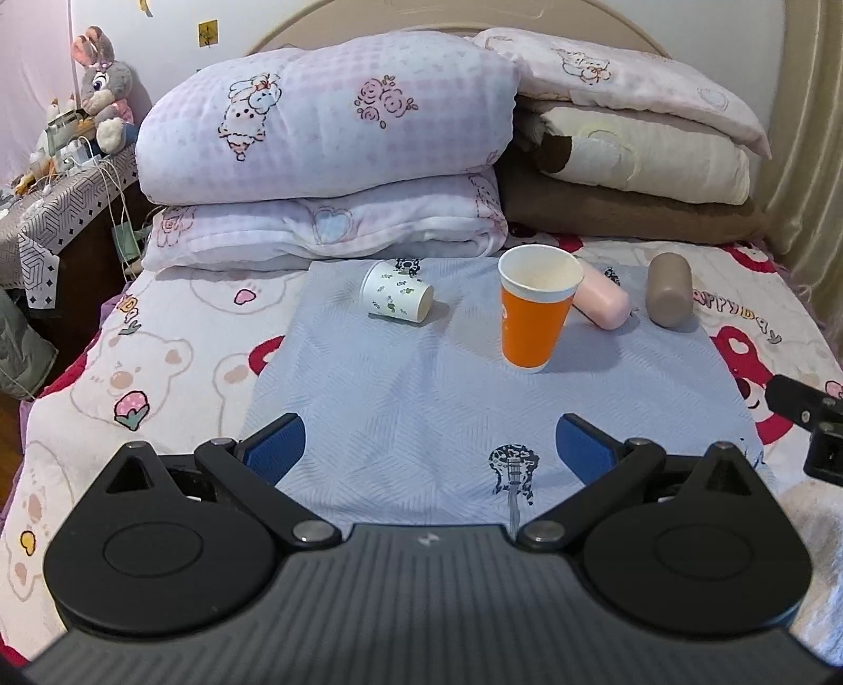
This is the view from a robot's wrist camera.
Question: If the white patterned cup at (397, 298) were moved halfway toward the taupe cup at (668, 289), would it then be right of the taupe cup at (668, 289) in the camera's view?
Answer: No.

Question: If every pixel's y is replaced by the image height minus y, which side of the white patterned cup at (397, 298) does the pink cup at (601, 301) land on, left or right?
Answer: Right.

